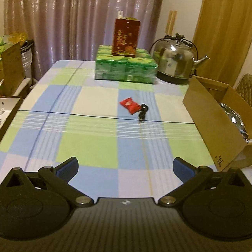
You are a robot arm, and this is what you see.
the spot at pixel x=188, y=31 camera depth: 69.2 cm
the small red pouch at pixel x=129, y=105 camera depth: 46.1 cm
the red tin at pixel x=126, y=38 camera depth: 51.4 cm
the green wrapped pack at pixel x=126, y=68 camera depth: 56.0 cm
the steel kettle at pixel x=176, y=59 camera depth: 61.0 cm
the spot at pixel x=155, y=144 camera depth: 38.3 cm
farther from camera (the spot at pixel x=30, y=41 vs the spot at pixel x=186, y=107): the spot at pixel x=30, y=41
